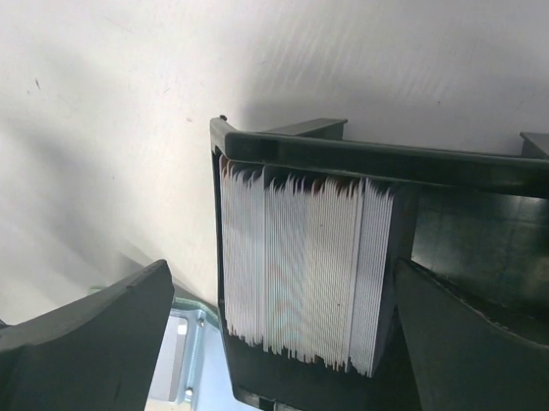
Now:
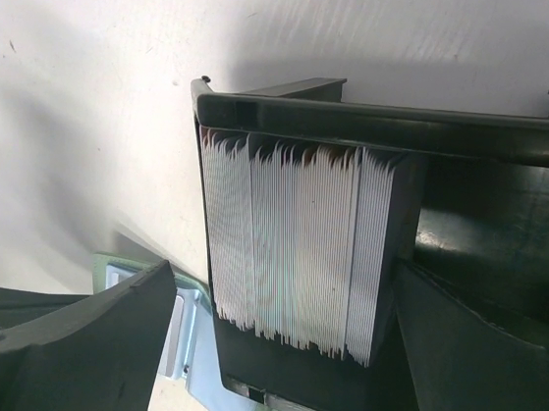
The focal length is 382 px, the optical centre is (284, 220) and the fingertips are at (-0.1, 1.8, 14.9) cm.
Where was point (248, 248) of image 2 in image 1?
[260, 269]
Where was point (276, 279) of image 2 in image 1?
[285, 297]
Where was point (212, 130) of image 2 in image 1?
[231, 162]
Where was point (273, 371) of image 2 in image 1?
[281, 382]
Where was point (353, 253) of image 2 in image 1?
[356, 272]
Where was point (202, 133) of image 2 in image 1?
[222, 165]
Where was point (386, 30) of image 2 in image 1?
[379, 79]
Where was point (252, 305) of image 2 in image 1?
[261, 322]
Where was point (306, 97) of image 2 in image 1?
[318, 136]
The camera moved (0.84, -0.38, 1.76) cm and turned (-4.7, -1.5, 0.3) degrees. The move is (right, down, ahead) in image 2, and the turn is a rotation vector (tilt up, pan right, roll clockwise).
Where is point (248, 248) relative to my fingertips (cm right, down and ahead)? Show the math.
Same point in image 1: (260, 269)
Lens distortion: small
With the camera's turn undone = (260, 269) rotated by (4.7, 1.5, -0.3) degrees = (270, 237)
Disparity in x = 270 - 248 = 22 px
Pixels from centre = 270 - 284 = -14 px
Depth = (focal length * move right - pixels from centre * move ahead) / disparity = (382 * 0.84 - (-14) * 1.76) / 22 = (320.88 - (-24.64)) / 22 = 345.52 / 22 = 15.7 cm
Right of the camera = (x - centre x) * depth / focal length = (248 - 284) * 15.7 / 382 = -1.5 cm
Down from the camera = (y - centre y) * depth / focal length = (248 - 220) * 15.7 / 382 = 1.2 cm
From the fingertips = (right, down, depth) - fingertips = (-1.5, 1.2, 15.7) - (-0.1, 1.8, 14.9) = (-1.4, -0.6, 0.8) cm
Is that point where the fingertips would close? maybe
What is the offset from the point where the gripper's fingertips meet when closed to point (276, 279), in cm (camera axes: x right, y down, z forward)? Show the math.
Same point in image 1: (285, 297)
Lens distortion: small
With the camera's turn undone = (285, 297) rotated by (4.7, 1.5, -0.3) degrees = (295, 265)
Disparity in x = 295 - 276 = 19 px
Pixels from centre = 295 - 284 = 11 px
Depth = (focal length * move right - pixels from centre * move ahead) / disparity = (382 * 0.84 - 11 * 1.76) / 19 = (320.88 - 19.36) / 19 = 301.52 / 19 = 15.9 cm
Right of the camera = (x - centre x) * depth / focal length = (276 - 284) * 15.9 / 382 = -0.3 cm
Down from the camera = (y - centre y) * depth / focal length = (279 - 220) * 15.9 / 382 = 2.5 cm
From the fingertips = (right, down, depth) - fingertips = (-0.3, 2.5, 15.9) - (-0.1, 1.8, 14.9) = (-0.2, 0.7, 1.0) cm
Is that point where the fingertips would close? maybe
